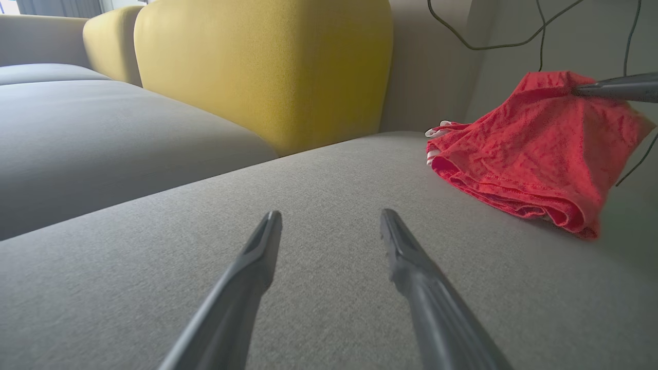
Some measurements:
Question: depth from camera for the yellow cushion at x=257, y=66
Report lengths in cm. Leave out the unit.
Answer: 55.9

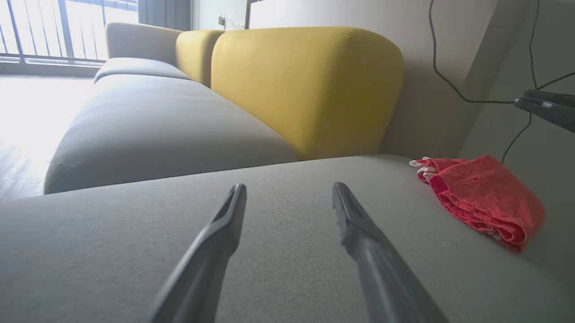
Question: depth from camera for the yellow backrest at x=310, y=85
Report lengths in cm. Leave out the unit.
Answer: 64.4

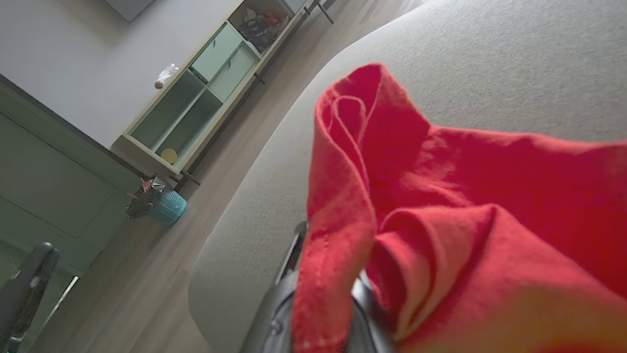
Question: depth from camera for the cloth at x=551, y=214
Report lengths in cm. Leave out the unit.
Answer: 12.7

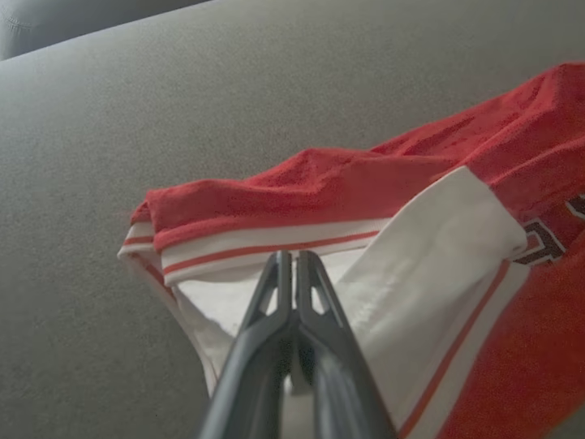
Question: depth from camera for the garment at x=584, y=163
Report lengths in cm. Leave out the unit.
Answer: 21.3

